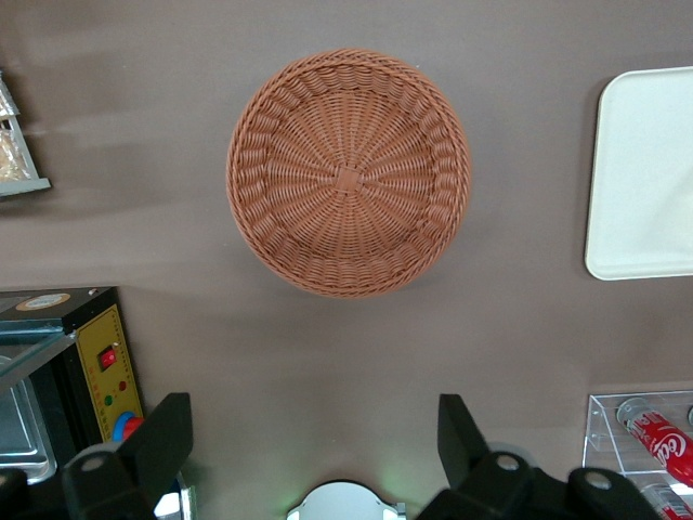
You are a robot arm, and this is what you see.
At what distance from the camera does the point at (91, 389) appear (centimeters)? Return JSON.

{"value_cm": 55.0}

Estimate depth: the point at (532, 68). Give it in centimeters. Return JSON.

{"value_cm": 51.2}

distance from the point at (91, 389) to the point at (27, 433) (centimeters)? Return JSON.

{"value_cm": 12.9}

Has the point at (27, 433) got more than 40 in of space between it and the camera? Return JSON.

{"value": false}

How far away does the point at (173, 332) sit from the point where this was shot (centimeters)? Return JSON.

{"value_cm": 63.2}

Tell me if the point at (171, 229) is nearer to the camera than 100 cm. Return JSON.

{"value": true}

